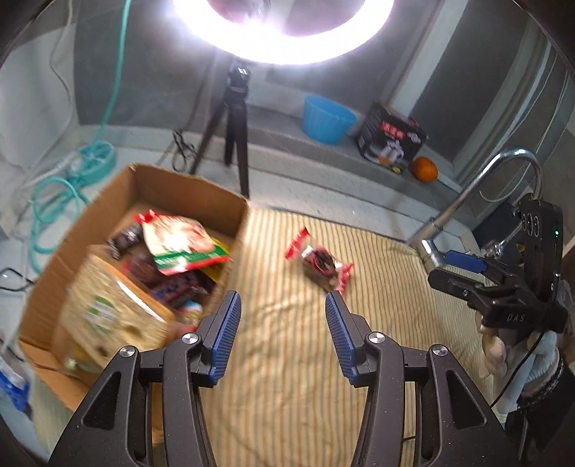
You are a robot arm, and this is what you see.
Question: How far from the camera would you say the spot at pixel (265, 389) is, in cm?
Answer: 18.1cm

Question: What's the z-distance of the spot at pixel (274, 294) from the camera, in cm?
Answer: 24.6cm

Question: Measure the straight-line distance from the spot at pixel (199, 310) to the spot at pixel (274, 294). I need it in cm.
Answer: 9.0cm

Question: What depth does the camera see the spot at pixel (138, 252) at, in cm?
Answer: 18.6cm

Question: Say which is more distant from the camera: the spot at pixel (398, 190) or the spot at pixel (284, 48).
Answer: the spot at pixel (398, 190)

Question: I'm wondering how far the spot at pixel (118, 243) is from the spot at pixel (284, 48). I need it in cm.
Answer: 29.9cm

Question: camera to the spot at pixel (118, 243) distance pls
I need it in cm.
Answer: 20.3cm

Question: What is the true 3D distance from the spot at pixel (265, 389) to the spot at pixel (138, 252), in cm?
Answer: 18.6cm

